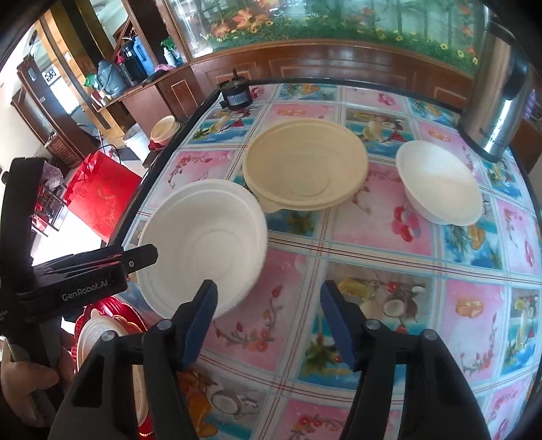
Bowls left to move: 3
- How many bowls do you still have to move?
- I still have 3 bowls to move.
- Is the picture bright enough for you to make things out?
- Yes, it is well lit and things are easy to make out.
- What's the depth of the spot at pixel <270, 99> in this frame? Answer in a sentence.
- Its depth is about 15.0 inches.
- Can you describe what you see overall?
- I see a table with a colourful patterned covering, holding several pale bowls and a tall silver container. Black gripper parts reach in from the bottom and left, and a hand is visible at the lower left. Behind the table there is wooden furniture, a red bag and a strip of greenery with flowers.
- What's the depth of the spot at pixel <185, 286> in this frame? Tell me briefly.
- About 8.4 inches from the camera.
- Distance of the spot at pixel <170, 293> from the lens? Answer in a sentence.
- That's 7.7 inches.
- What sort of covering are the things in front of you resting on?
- A colourful patchwork-patterned cloth with fruit and flowers.
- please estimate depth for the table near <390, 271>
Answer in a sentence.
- I'd estimate 7.3 inches.
